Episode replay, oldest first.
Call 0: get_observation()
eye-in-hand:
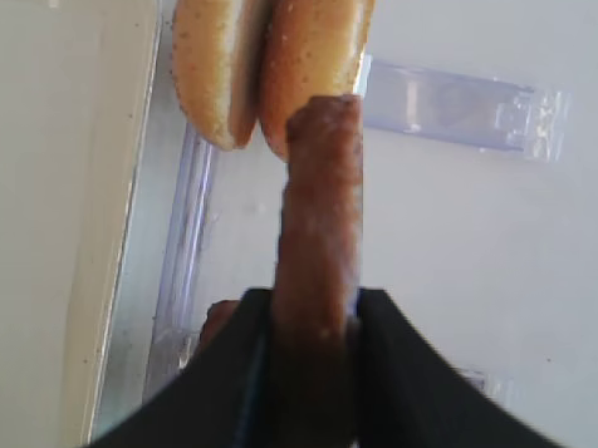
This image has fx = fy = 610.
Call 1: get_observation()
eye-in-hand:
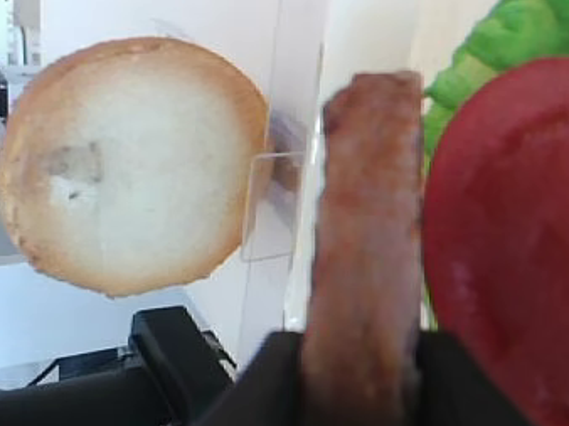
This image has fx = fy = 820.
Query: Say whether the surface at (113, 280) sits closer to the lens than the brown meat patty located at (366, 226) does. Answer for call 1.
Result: no
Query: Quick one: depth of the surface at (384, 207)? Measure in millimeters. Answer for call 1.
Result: 100 mm
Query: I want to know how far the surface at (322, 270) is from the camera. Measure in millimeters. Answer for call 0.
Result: 97 mm
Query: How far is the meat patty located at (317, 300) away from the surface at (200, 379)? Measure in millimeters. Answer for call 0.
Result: 22 mm
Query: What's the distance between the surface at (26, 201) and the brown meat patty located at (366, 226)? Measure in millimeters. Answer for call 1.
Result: 198 mm
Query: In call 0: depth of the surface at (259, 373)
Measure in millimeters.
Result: 94 mm
